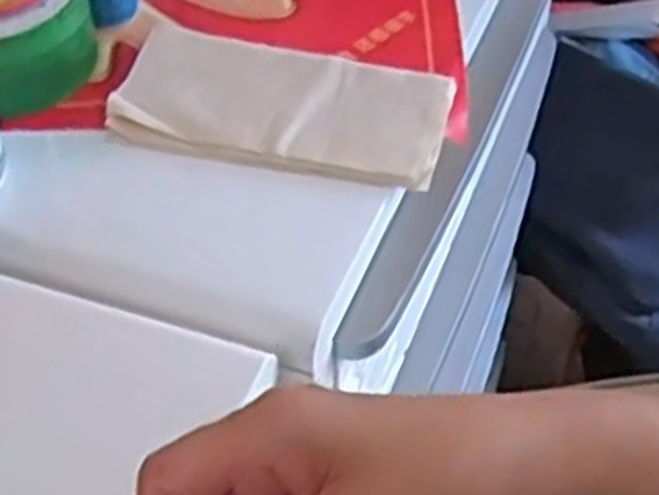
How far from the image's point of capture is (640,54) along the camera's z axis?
120.4 cm

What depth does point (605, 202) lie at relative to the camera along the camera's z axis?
1137 mm

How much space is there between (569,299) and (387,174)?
2.518 ft

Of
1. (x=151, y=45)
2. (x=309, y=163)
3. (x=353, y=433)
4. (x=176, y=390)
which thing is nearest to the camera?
(x=353, y=433)

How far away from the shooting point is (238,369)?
0.482 metres

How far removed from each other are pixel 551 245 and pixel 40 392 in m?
0.814

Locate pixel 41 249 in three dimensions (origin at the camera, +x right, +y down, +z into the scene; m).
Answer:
(-0.139, 0.001, 0.525)

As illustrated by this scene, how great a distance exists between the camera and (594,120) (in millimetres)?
1089

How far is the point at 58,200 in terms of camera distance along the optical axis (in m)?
0.543

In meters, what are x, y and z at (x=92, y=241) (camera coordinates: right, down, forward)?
(-0.115, -0.003, 0.526)

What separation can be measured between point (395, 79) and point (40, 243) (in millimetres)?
216

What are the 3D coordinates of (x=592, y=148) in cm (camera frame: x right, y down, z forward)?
(29.0, -10.9, 110.4)

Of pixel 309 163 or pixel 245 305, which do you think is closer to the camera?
pixel 245 305

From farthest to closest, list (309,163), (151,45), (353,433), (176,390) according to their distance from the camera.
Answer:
(151,45), (309,163), (176,390), (353,433)

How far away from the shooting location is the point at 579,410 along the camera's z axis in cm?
33.4

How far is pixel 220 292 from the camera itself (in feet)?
1.658

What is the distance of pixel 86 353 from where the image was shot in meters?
0.496

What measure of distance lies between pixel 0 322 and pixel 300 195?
156 mm

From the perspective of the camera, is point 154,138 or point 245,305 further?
point 154,138

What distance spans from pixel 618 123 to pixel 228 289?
0.702 meters

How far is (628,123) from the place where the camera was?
108.9cm
